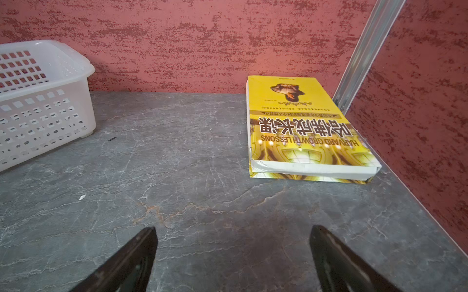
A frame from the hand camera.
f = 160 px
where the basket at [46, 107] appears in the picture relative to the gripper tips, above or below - above
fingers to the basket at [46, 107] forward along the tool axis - 15.3 cm
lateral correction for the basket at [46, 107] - left
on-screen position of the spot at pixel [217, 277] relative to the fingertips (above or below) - below
